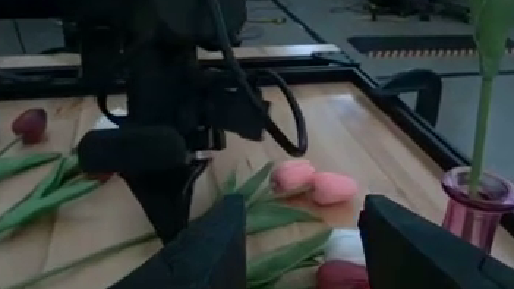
Operator: Taking leftward in the camera view as positive, is the sideways position of the red vase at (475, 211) minus that of the gripper positive or negative?
Robot: negative
Operator: To slide the red vase away from the centre of the photo, which side of it should you push on, left or right?
Robot: left
